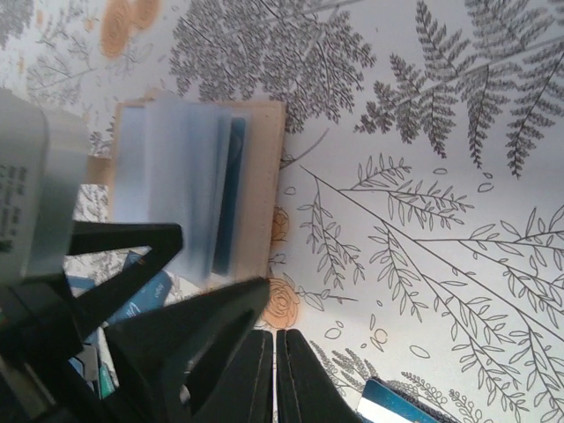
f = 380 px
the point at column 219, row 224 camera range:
8.0 in
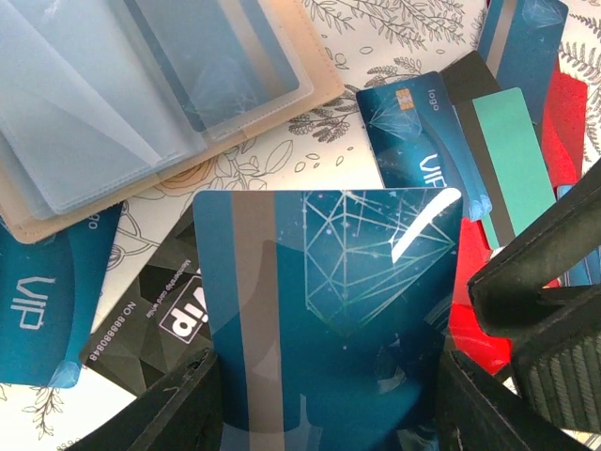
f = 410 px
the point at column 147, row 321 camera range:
6.9 in
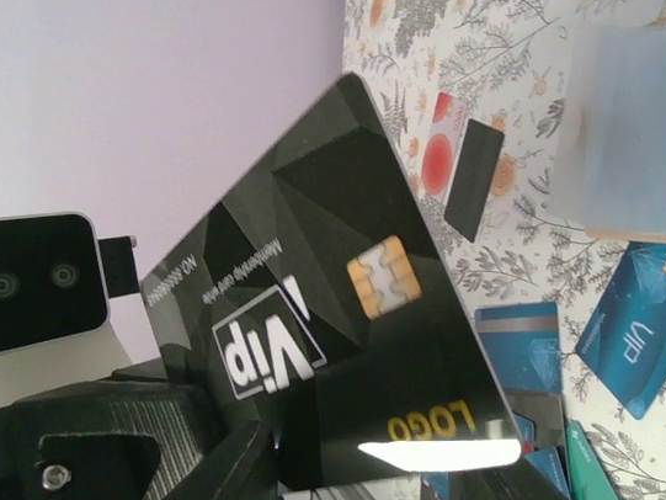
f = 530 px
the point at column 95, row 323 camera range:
7.3 in
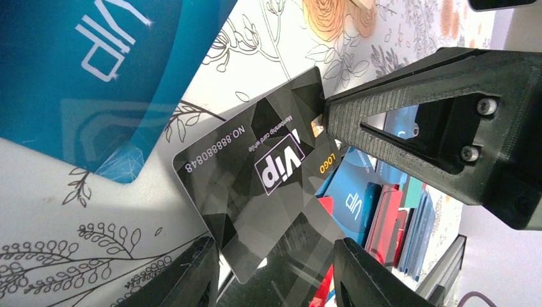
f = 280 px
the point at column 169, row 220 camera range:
3.4 in
